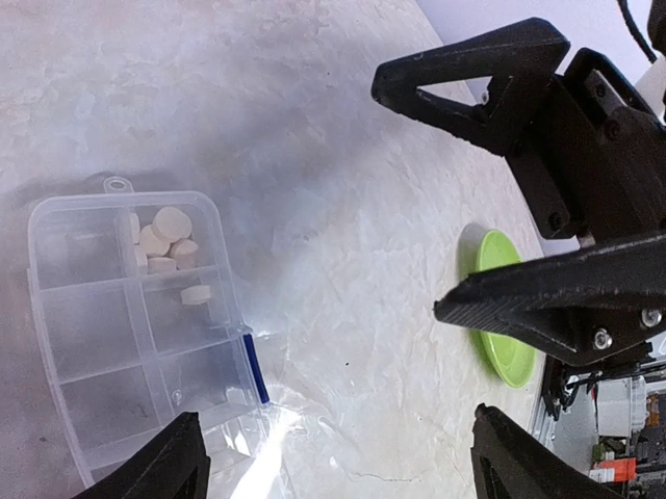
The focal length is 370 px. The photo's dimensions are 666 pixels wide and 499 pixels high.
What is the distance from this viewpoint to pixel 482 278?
75 mm

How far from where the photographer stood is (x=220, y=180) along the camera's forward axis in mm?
153

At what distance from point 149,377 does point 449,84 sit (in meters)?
0.447

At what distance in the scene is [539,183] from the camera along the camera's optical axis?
13.8 cm

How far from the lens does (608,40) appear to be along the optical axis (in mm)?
388

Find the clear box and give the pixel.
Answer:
(99, 343)

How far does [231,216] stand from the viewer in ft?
0.501

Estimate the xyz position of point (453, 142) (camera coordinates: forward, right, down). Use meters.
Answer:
(0.362, 0.125, -0.113)

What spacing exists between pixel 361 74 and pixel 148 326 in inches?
9.38

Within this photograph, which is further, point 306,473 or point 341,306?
point 341,306

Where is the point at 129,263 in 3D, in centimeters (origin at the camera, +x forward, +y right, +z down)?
(11.6, -7.2, 0.5)

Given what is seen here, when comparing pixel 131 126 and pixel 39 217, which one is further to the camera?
pixel 131 126

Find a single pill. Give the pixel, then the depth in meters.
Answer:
(195, 295), 0.132 meters

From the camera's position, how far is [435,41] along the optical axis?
0.447 m

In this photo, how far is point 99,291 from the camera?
0.348 feet

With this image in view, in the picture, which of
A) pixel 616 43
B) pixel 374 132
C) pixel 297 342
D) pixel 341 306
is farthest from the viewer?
pixel 616 43

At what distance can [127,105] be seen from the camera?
127 mm

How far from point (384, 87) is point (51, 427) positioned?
0.162m

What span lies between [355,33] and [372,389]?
279 millimetres
